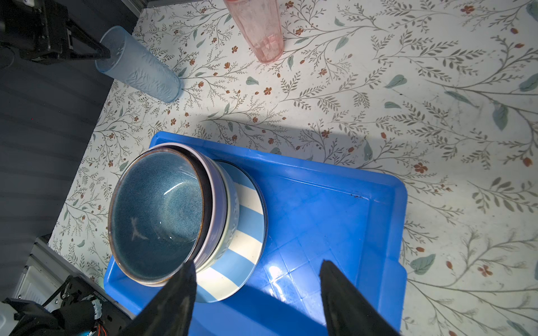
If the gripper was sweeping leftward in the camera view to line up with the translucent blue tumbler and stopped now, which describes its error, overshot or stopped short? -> stopped short
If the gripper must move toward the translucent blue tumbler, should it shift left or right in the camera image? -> left
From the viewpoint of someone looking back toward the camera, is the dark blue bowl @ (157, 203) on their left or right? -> right
